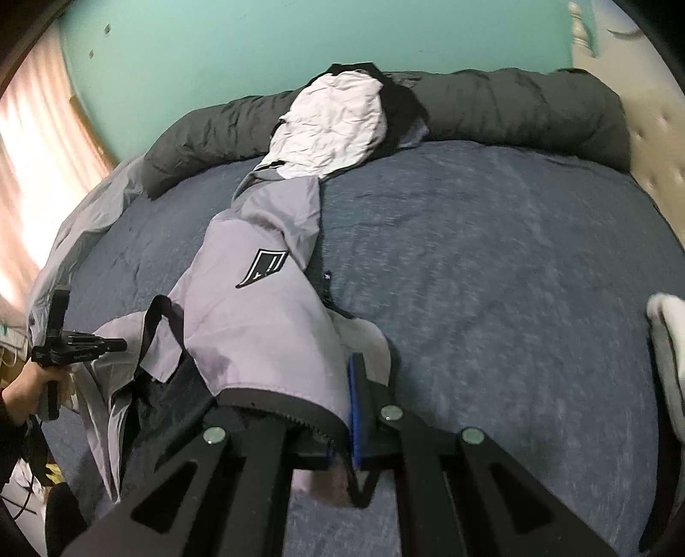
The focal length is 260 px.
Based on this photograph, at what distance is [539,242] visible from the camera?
1.016ft

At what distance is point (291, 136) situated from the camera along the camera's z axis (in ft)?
2.001

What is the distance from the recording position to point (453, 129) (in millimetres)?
512

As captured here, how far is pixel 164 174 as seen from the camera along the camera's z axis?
2.407 feet

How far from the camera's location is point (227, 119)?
2.253ft

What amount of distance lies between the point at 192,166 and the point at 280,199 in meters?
0.605

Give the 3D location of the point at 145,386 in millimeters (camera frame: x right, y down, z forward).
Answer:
(-307, 143, 302)

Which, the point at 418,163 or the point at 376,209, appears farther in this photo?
the point at 418,163

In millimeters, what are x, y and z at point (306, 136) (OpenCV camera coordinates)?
(-94, -396, 577)

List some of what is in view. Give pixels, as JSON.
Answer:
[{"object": "sleeve badge", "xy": [266, 267]}, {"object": "grey jacket", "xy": [256, 325]}]

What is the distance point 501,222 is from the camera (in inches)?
13.82

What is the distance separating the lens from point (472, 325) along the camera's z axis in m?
0.270

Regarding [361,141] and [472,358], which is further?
[361,141]

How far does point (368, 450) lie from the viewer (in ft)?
0.205

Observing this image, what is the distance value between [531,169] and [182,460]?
0.661 m

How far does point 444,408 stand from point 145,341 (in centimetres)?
44.1

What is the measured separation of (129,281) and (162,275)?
14.2cm

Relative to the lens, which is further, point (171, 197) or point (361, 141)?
point (171, 197)
